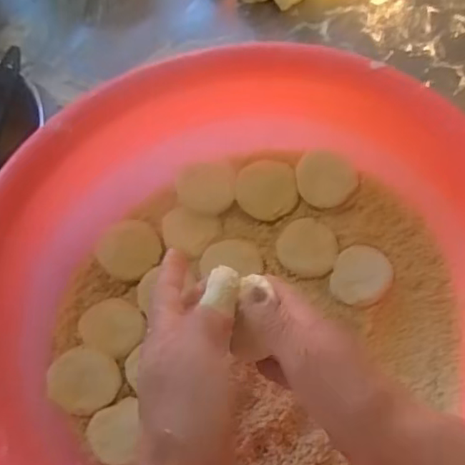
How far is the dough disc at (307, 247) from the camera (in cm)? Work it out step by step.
Endpoints: (275, 247), (338, 247)
Actual size ≈ 6.1 cm
Apparent size = 338 − 275 = 63 px
Focal length ≈ 550 px
Distance from the camera = focal length × actual size ÷ apparent size = 550 × 6.1 ÷ 63 = 53.3 cm
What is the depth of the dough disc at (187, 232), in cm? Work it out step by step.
Endpoints: (161, 232), (221, 232)
Actual size ≈ 5.6 cm
Apparent size = 221 − 161 = 60 px
Distance from the camera = focal length × actual size ÷ apparent size = 550 × 5.6 ÷ 60 = 51.3 cm
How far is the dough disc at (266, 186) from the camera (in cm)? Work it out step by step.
Endpoints: (234, 191), (297, 191)
Actual size ≈ 6.1 cm
Apparent size = 297 − 234 = 63 px
Distance from the camera = focal length × actual size ÷ apparent size = 550 × 6.1 ÷ 63 = 53.3 cm
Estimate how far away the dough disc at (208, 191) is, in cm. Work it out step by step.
Endpoints: (175, 188), (234, 188)
Actual size ≈ 5.7 cm
Apparent size = 234 − 175 = 59 px
Distance from the camera = focal length × actual size ÷ apparent size = 550 × 5.7 ÷ 59 = 53.1 cm
